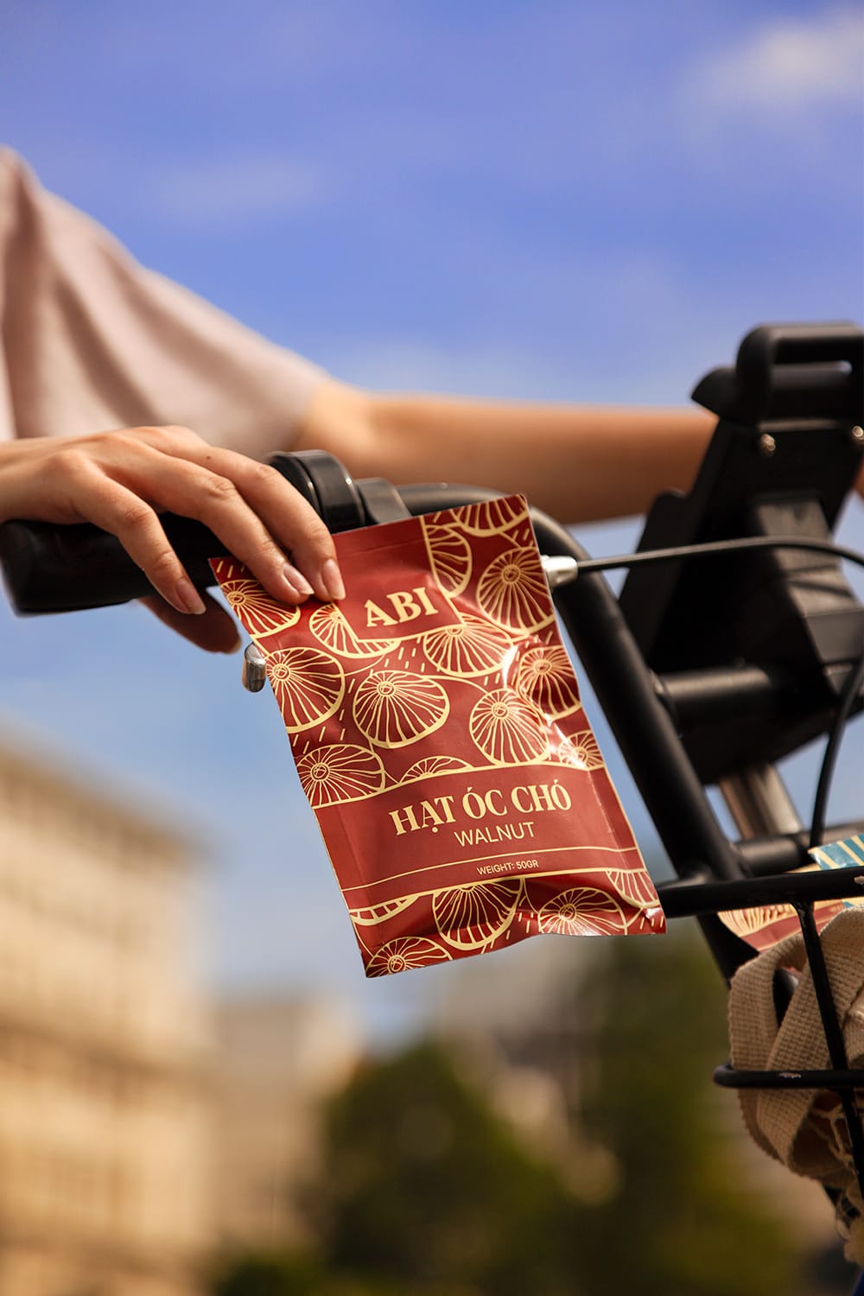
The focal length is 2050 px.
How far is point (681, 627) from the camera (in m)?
1.057
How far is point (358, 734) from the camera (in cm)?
79.5
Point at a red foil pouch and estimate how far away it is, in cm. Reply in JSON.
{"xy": [449, 744], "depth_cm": 79.8}
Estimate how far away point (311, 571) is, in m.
0.817
